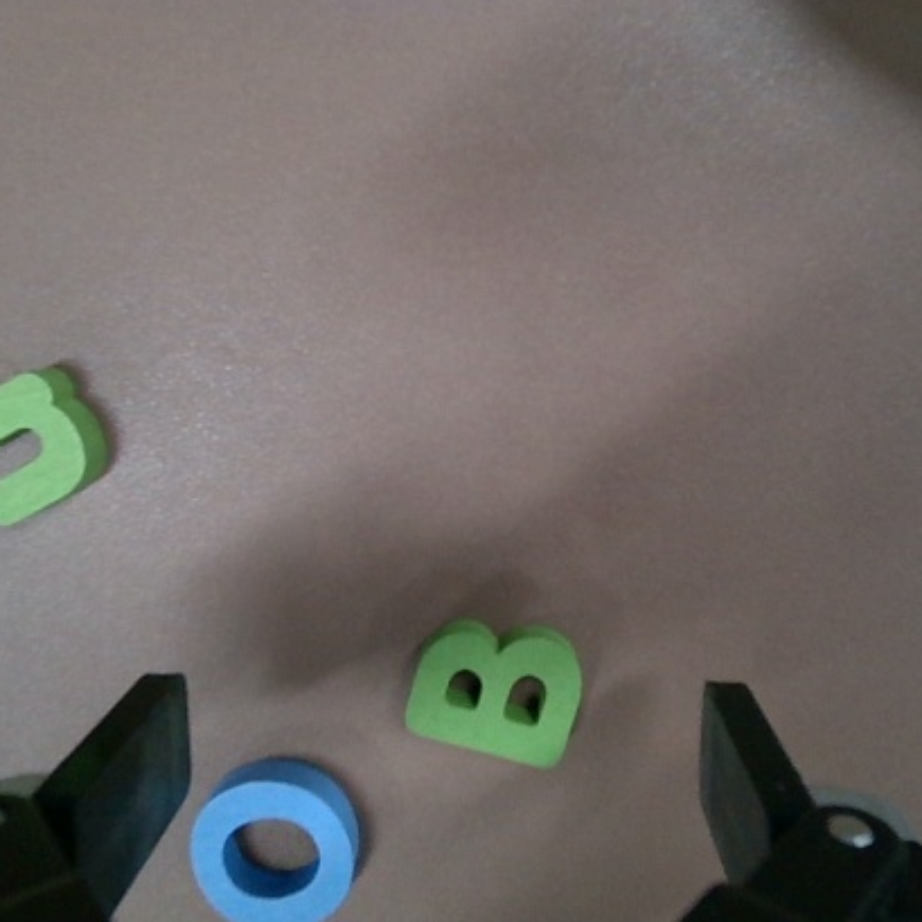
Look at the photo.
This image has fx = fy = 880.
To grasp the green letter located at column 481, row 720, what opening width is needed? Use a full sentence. A gripper closing on the green letter located at column 481, row 720 needs an opening of about 3 centimeters.
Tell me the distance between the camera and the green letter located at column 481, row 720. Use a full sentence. The depth of the green letter located at column 481, row 720 is 16 centimeters.
